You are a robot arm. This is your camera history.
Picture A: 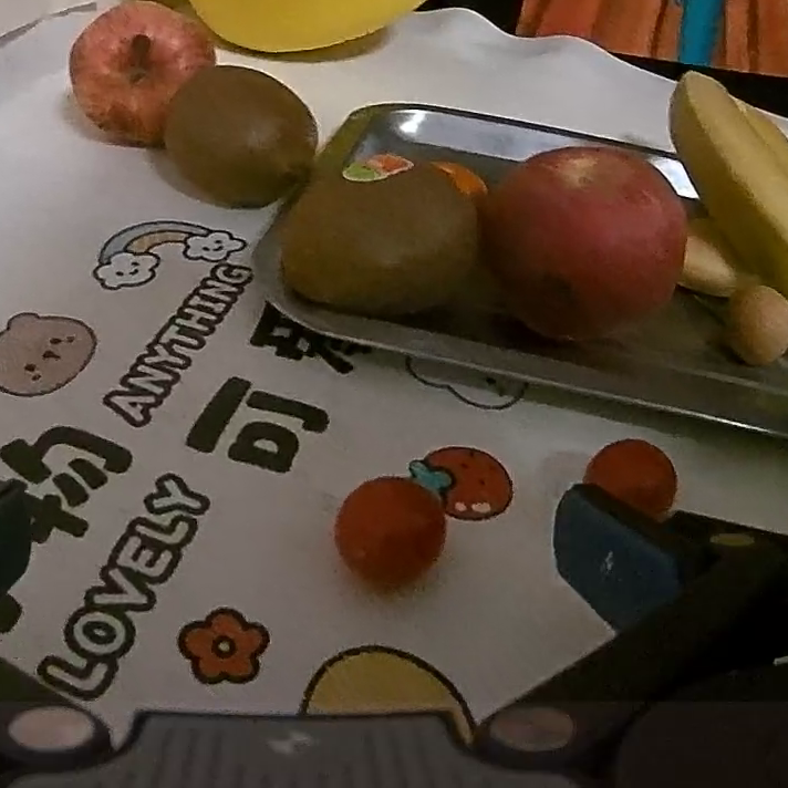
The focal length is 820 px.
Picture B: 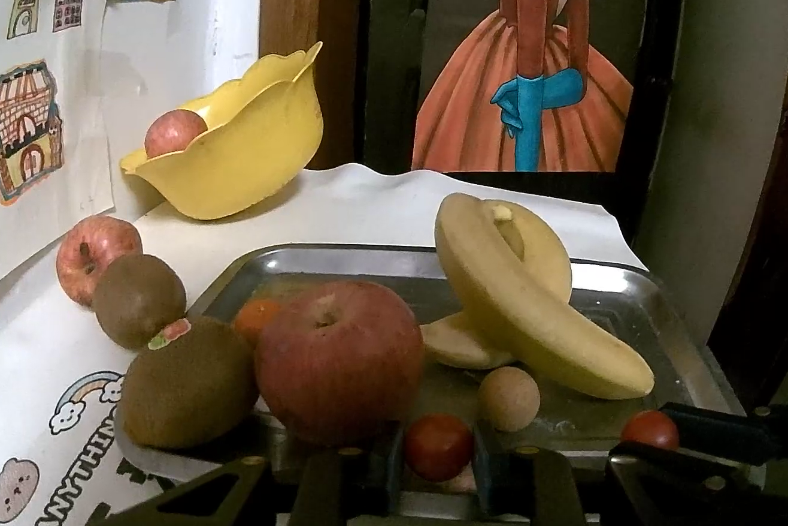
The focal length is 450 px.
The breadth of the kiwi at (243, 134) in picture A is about 0.059 m.
